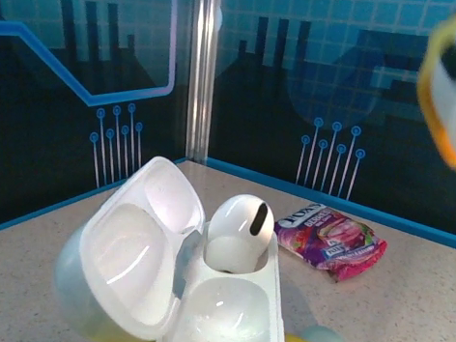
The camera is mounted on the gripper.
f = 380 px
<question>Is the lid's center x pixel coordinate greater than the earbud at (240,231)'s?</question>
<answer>no</answer>
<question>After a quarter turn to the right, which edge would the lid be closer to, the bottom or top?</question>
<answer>top</answer>
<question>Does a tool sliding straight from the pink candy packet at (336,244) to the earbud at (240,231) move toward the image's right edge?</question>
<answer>no</answer>
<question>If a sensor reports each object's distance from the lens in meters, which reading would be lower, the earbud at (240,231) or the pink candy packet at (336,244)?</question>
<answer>the earbud</answer>
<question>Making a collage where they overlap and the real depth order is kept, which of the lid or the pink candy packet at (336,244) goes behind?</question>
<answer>the pink candy packet</answer>
